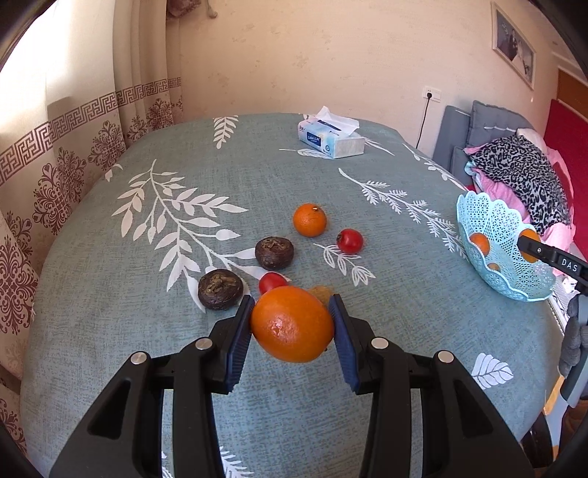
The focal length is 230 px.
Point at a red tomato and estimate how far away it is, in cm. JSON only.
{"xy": [350, 241], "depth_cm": 24.0}
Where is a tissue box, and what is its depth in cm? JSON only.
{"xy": [317, 133], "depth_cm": 42.2}
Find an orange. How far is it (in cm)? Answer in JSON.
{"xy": [290, 322], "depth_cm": 9.6}
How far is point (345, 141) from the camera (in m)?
0.41
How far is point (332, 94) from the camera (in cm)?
104.6
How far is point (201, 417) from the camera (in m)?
0.04
